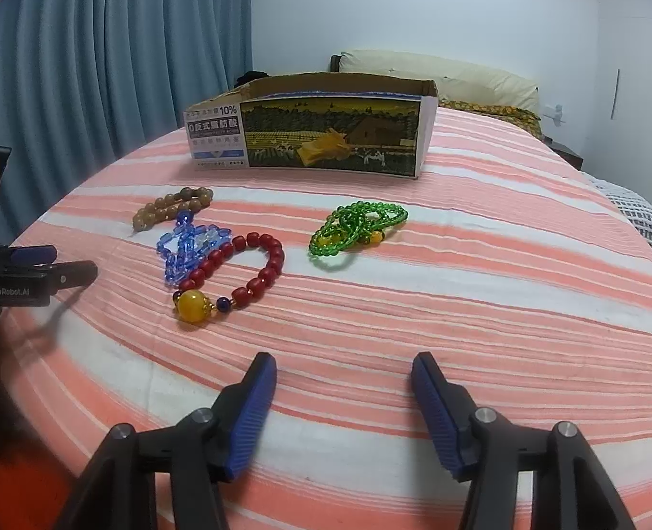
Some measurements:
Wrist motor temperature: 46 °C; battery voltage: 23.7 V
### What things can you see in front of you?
I can see several beaded bracelets, an open cardboard box, a striped cloth, a blue-grey curtain, a pillow and parts of robot grippers.

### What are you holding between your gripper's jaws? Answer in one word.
Nothing

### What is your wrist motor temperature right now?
It is 46 °C.

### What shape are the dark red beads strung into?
They form a rough ring, like an open loop.

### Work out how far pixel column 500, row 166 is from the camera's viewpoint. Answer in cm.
31.8 centimeters

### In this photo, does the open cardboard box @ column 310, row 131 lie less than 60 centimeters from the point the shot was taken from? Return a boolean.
true

